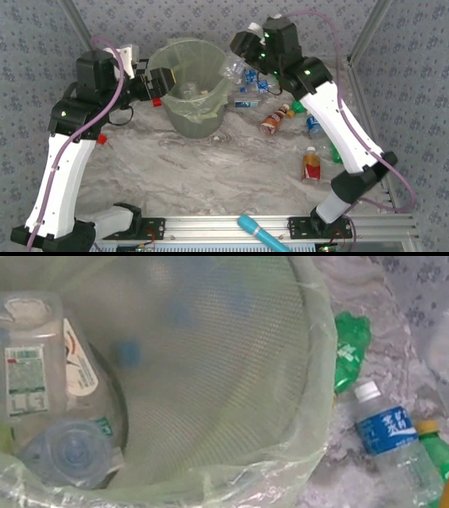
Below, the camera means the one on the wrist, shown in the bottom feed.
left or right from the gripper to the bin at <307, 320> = Right
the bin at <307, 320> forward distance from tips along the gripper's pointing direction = 21.0 centimetres
